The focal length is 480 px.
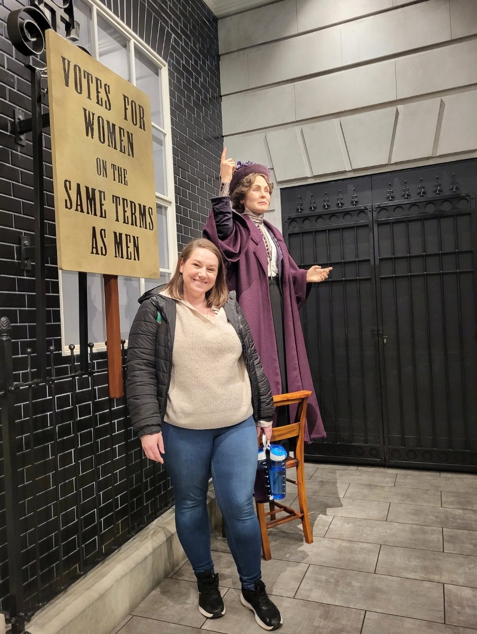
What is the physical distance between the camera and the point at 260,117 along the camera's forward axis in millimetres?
3949

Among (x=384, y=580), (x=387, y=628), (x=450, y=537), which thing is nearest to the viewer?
(x=387, y=628)

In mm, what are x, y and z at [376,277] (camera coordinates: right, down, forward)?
(1060, -306, 3645)

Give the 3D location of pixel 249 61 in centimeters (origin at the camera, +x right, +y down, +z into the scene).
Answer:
(10, -214, 397)

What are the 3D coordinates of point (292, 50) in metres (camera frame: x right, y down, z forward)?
(0.44, -2.14, 3.82)

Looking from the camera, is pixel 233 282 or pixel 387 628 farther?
pixel 233 282

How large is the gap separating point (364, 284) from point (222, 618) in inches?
101

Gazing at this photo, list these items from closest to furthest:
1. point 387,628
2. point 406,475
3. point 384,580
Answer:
point 387,628
point 384,580
point 406,475

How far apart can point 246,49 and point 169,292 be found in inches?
121

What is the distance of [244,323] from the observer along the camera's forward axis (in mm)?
1940

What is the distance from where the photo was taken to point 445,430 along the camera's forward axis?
3.49 meters

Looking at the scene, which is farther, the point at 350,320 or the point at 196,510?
the point at 350,320

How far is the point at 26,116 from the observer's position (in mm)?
1985

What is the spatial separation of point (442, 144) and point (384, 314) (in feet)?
4.24

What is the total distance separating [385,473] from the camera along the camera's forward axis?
3.49 metres

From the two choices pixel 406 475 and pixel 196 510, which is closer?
pixel 196 510

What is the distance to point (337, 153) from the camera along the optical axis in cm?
371

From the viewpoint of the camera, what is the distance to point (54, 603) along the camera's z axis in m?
1.75

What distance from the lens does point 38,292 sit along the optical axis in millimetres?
1725

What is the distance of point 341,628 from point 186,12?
3969 mm

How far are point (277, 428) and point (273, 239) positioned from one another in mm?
1045

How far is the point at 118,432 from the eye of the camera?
98.5 inches

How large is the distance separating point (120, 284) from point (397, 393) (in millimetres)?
2204
